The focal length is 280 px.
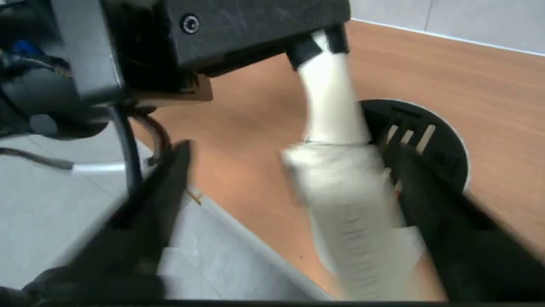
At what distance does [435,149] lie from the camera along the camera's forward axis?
240mm

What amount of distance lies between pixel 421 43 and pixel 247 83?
0.39m

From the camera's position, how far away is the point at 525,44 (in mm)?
510

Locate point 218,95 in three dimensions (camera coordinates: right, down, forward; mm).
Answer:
(-126, -139, 664)

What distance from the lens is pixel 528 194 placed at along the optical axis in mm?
370

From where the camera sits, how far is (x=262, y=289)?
1192 millimetres

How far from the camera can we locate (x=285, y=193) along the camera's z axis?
18.25 inches

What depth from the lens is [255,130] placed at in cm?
56.4

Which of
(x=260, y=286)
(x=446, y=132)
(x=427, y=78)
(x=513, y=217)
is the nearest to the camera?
(x=446, y=132)

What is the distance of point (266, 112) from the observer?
0.59m

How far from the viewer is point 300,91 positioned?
596 mm

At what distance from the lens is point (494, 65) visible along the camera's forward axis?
1.678ft

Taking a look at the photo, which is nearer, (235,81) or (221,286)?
(235,81)

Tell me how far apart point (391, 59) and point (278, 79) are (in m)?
0.25

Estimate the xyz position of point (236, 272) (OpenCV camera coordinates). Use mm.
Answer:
(-159, 538, 1265)

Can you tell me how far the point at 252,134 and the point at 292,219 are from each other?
0.20 metres

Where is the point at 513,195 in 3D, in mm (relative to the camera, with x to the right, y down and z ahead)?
(327, 57, 374)

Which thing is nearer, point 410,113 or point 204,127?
point 410,113

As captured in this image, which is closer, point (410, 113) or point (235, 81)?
point (410, 113)

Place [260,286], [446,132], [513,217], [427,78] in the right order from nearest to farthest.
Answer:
[446,132] → [513,217] → [427,78] → [260,286]

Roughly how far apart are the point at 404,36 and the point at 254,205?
50.3 centimetres

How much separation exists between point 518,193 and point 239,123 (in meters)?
0.47

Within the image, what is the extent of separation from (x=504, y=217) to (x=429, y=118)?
223 mm
